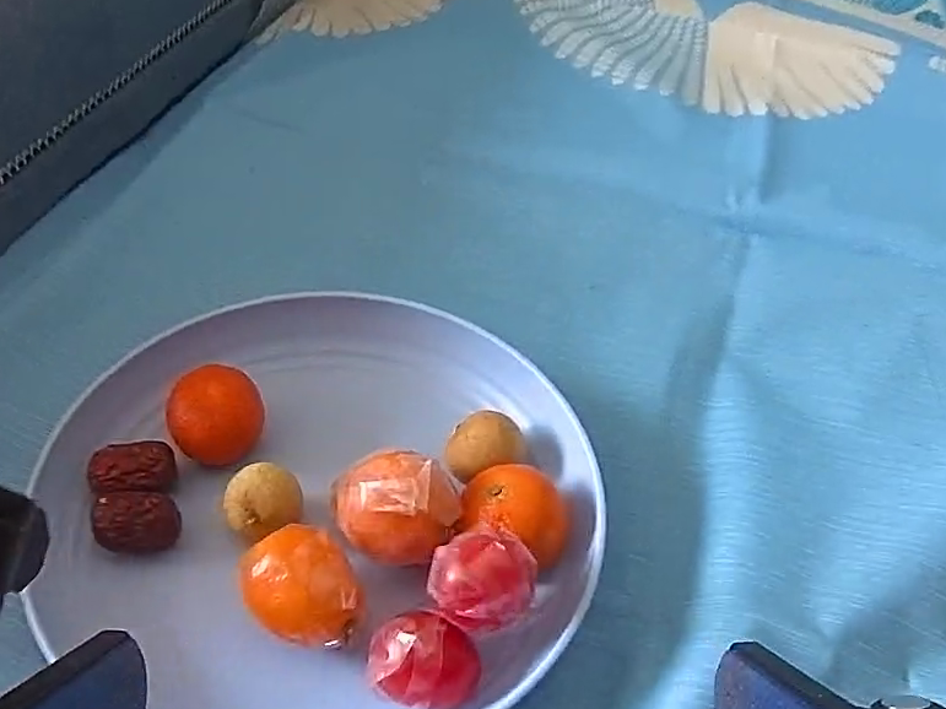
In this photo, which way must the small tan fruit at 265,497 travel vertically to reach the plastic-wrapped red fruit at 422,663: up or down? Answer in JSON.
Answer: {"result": "down"}
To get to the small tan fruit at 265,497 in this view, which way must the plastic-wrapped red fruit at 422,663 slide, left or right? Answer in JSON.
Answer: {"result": "left"}
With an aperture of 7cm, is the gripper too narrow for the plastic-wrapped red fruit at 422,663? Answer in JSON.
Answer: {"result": false}
